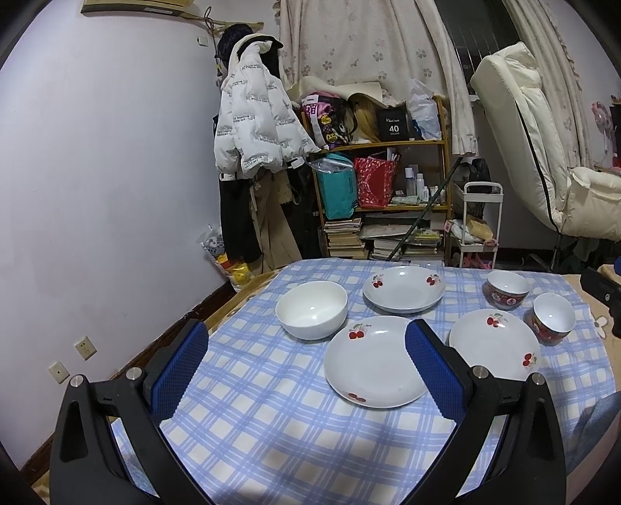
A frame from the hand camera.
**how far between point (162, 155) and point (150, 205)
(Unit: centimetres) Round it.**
roughly 27 centimetres

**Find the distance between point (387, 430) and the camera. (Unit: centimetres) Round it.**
24 centimetres, roughly.

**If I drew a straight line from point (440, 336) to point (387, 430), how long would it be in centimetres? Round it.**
Best guess: 20 centimetres.

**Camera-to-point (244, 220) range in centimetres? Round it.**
Around 118 centimetres.

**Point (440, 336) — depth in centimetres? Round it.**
Its depth is about 37 centimetres.

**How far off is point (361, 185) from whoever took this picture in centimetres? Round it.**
114 centimetres from the camera.

